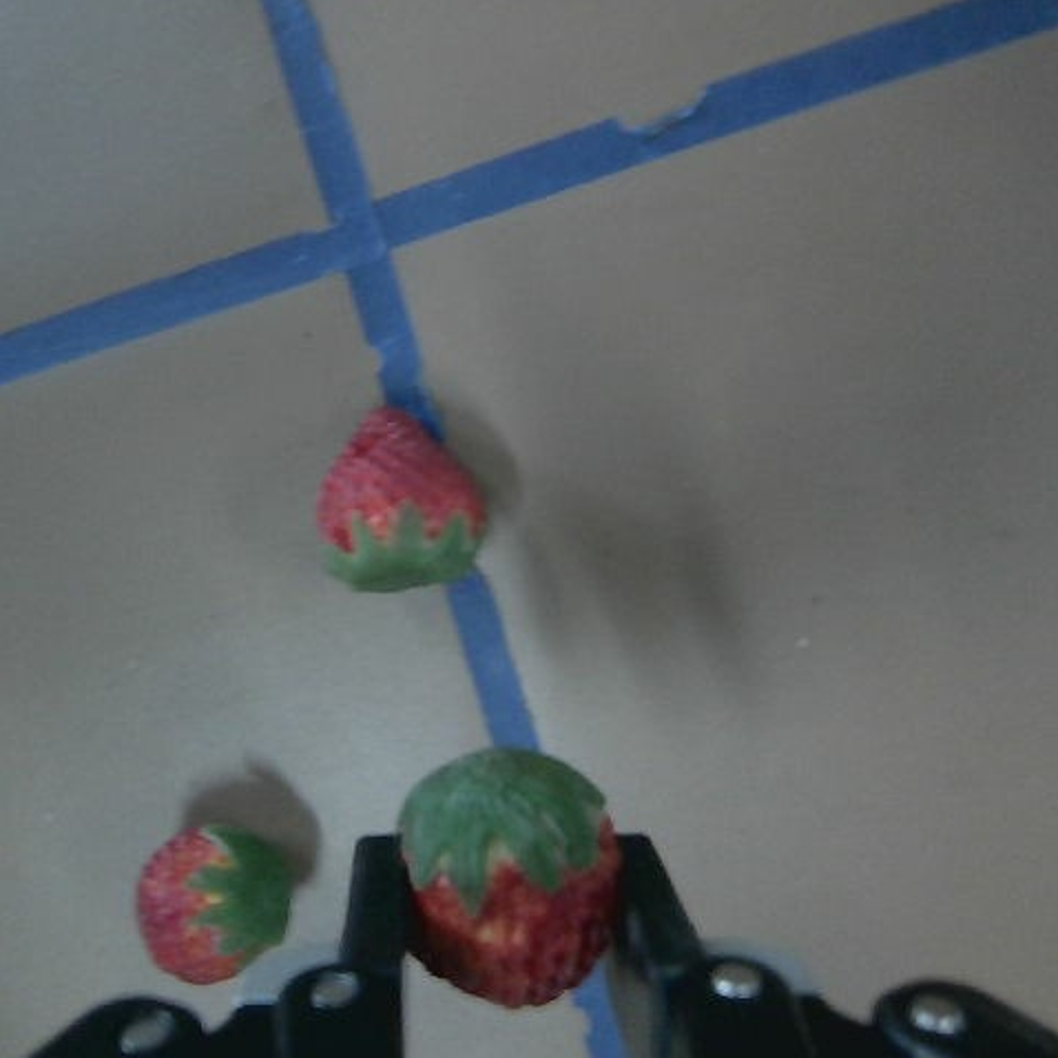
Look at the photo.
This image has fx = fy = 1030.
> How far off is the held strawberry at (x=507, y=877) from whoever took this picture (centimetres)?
13.5 cm from the camera.
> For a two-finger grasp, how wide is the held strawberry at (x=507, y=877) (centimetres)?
About 2.9 cm across.
